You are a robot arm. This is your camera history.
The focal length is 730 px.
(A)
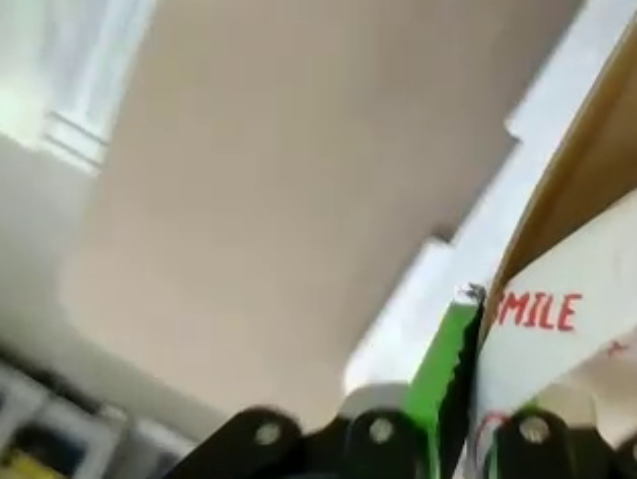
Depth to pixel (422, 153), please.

Somewhere near 0.504 metres.

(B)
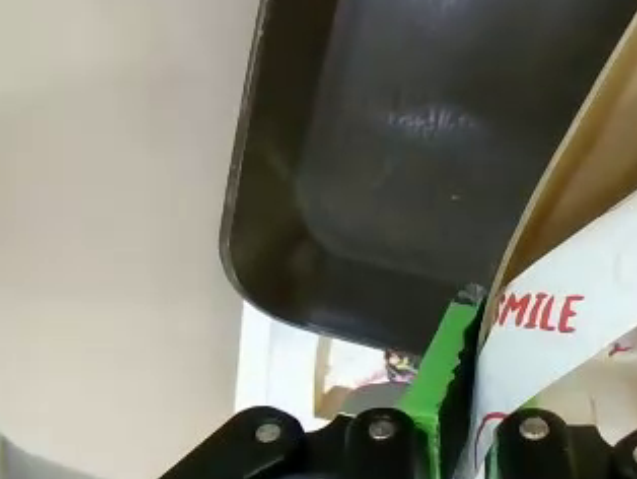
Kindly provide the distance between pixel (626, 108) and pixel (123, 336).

My estimate is 0.498 metres.

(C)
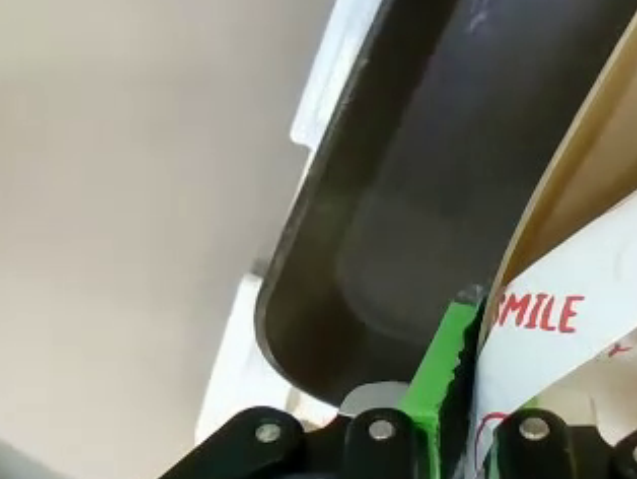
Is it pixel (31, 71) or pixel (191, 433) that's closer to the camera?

Going with pixel (31, 71).

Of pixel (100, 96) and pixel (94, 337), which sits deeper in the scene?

Pixel (94, 337), by depth.

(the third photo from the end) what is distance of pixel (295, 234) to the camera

That's 0.564 metres.

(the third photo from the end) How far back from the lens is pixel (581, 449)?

Maybe 0.105 metres.

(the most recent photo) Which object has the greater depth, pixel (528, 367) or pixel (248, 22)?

pixel (248, 22)

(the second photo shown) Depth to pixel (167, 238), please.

0.525 metres, roughly.

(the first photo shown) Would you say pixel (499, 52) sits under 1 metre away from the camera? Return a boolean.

true

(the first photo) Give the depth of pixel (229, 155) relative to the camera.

Approximately 0.541 metres.

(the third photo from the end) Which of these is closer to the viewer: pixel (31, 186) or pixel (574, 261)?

It's pixel (574, 261).

